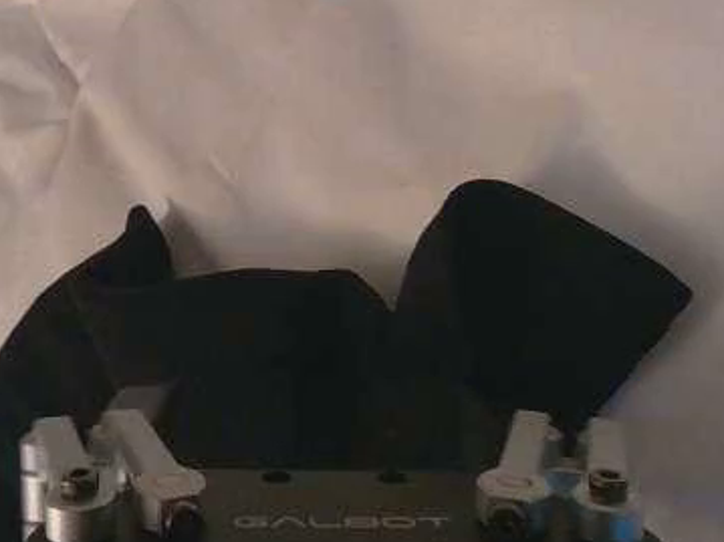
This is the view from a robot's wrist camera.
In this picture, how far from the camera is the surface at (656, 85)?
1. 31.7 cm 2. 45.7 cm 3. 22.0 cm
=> 3
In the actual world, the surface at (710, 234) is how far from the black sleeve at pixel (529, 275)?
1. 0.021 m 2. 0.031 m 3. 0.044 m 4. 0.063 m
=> 3
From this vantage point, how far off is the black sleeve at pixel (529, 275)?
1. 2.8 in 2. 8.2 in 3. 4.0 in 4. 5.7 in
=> 2
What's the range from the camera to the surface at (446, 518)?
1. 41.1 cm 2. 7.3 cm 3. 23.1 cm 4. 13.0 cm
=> 4
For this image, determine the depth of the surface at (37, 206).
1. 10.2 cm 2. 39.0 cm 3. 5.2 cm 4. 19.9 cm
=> 2
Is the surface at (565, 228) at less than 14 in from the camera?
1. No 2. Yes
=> 2
